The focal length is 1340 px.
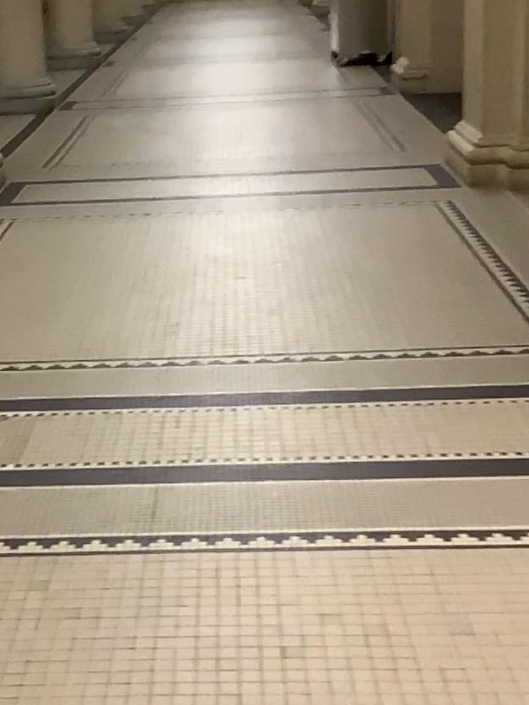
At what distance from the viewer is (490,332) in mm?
4739

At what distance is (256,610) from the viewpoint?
9.64 ft

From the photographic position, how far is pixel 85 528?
132 inches

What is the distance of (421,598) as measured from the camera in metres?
2.98

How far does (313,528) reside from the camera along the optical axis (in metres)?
3.33

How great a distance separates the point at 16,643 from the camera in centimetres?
282

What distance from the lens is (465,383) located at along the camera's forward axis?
14.1ft
